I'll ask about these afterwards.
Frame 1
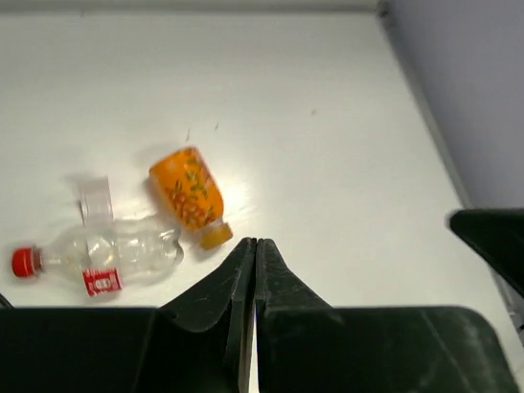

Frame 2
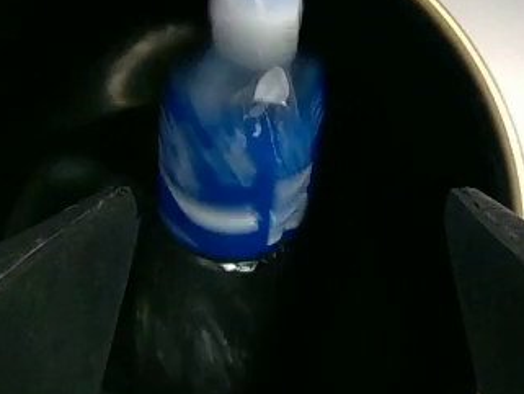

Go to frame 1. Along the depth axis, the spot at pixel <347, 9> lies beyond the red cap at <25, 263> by 34 cm.
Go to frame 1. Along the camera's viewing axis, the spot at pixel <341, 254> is 53 cm out.
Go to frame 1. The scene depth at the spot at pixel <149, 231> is 39 cm.
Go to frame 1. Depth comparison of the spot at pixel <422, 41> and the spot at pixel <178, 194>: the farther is the spot at pixel <422, 41>.
